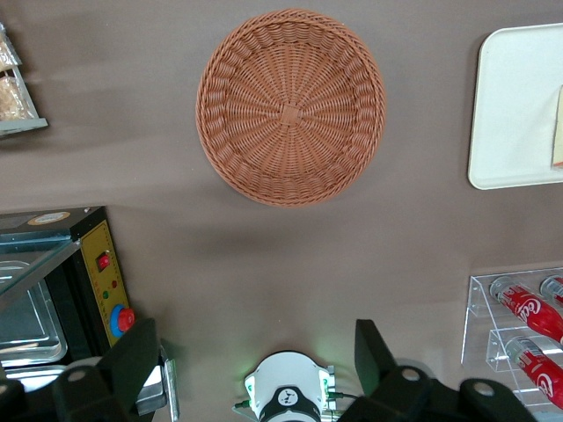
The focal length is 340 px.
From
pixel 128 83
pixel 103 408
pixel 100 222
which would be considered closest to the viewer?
pixel 103 408

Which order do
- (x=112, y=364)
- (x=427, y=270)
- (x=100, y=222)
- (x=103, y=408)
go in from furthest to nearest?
(x=427, y=270)
(x=100, y=222)
(x=112, y=364)
(x=103, y=408)

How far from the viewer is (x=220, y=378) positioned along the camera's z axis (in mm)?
766

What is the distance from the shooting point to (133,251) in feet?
2.149

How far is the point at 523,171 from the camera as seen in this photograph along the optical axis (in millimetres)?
624

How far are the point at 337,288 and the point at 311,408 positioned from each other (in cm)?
22.5

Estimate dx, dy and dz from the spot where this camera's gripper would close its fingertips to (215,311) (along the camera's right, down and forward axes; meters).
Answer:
(-0.131, 0.147, 0.544)

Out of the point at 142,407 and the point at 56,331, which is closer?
the point at 56,331

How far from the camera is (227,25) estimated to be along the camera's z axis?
0.532 meters

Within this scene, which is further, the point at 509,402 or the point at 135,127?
the point at 135,127

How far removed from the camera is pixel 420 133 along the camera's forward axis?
1.961 ft

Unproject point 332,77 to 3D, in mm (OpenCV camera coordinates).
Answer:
(79, -223, 550)

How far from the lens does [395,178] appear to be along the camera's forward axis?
62.4 centimetres

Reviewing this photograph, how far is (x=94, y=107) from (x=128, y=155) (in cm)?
9.2

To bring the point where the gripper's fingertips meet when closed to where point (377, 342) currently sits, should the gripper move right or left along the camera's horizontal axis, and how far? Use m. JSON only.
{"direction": "right", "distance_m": 0.047}

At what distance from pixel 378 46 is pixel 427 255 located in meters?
0.400

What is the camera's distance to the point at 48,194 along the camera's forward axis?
0.612 metres

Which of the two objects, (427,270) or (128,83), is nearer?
(128,83)

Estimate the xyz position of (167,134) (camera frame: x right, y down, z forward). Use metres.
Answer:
(-0.200, -0.140, 0.584)

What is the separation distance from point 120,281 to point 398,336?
589mm

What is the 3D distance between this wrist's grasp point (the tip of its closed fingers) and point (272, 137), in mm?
457

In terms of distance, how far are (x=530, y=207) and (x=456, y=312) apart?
25.9cm

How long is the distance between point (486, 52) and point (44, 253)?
2.504ft

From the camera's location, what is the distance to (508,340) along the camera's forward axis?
721mm

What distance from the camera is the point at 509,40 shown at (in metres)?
0.549

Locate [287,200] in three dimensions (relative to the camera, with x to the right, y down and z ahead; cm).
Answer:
(0.6, -2.6, 57.6)

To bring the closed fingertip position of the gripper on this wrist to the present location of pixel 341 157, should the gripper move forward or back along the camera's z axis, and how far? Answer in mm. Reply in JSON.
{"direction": "forward", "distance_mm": 420}
